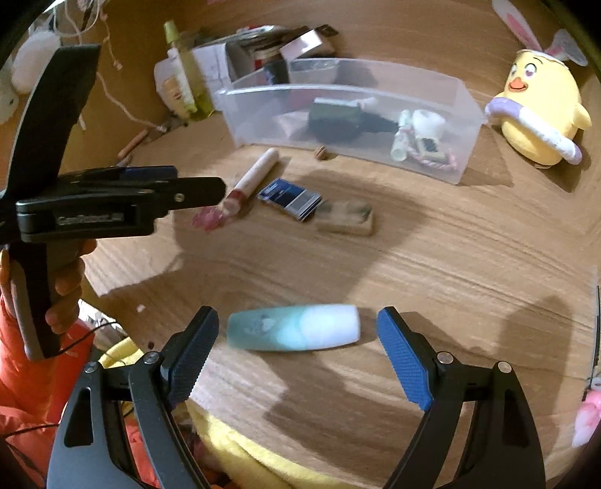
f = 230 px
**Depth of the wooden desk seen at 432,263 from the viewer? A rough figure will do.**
Around 14cm

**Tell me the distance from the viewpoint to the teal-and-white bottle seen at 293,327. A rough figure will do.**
Around 11cm

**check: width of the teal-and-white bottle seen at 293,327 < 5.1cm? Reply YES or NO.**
YES

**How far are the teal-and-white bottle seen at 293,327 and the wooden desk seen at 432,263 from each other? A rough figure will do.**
Around 10cm

